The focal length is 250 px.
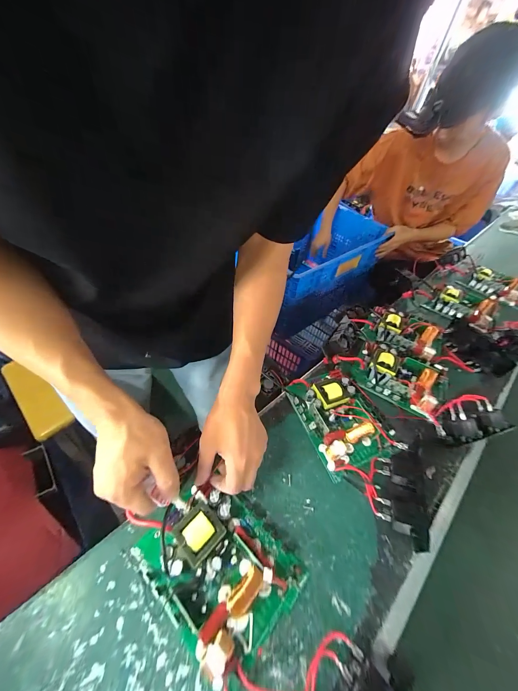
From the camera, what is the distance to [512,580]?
109.0 cm

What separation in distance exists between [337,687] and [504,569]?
5.024 ft

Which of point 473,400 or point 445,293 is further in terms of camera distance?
point 445,293

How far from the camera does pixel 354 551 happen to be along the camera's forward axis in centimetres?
30.9

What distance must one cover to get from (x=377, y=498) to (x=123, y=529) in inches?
13.30

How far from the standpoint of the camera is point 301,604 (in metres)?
0.27

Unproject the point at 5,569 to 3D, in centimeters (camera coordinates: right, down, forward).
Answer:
(-73.4, 64.6, 71.4)

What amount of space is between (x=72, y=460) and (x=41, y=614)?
0.67m

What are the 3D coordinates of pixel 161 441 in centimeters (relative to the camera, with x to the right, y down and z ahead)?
(-11.0, 10.9, 28.0)

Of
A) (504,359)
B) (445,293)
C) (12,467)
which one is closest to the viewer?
(504,359)

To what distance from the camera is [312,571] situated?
29.5cm

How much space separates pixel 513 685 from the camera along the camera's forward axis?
943mm

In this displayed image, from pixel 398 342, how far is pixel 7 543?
1.26m

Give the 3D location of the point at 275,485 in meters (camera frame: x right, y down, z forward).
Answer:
(0.024, 0.202, 0.356)

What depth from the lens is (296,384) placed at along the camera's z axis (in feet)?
1.57

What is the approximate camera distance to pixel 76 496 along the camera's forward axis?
0.77m

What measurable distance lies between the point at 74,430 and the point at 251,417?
0.84 meters

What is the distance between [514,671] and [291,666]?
1534mm

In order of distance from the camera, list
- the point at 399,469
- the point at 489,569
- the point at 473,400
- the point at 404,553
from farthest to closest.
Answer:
the point at 489,569, the point at 473,400, the point at 399,469, the point at 404,553

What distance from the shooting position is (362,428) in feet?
1.22

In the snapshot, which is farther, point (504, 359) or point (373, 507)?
point (504, 359)

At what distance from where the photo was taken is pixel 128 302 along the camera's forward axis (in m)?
0.37

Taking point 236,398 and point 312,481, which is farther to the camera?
point 312,481
